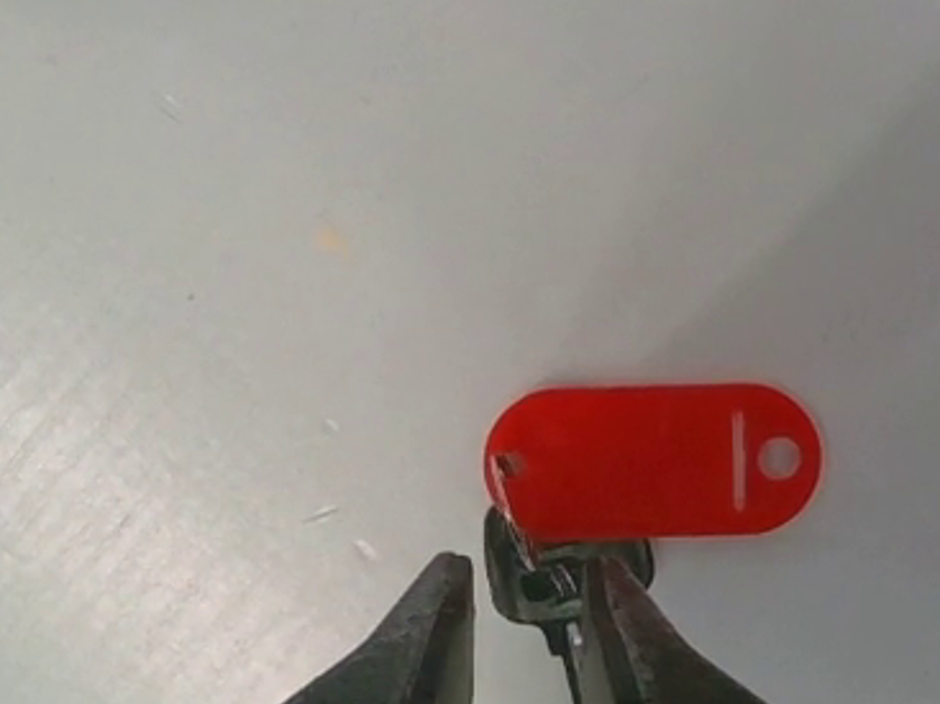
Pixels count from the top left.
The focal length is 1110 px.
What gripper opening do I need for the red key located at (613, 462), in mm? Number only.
21
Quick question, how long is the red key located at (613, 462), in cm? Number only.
4.8
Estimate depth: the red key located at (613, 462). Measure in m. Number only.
0.159
